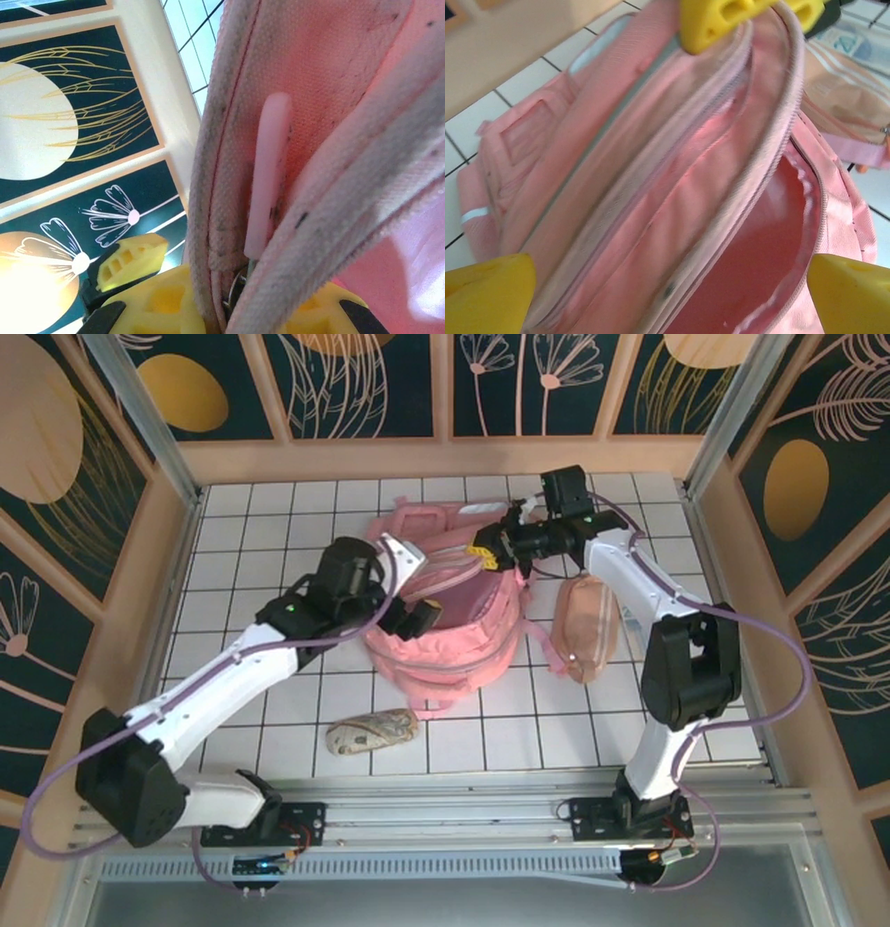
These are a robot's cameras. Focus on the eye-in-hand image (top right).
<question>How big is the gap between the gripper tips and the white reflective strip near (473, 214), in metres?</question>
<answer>around 0.338 m</answer>
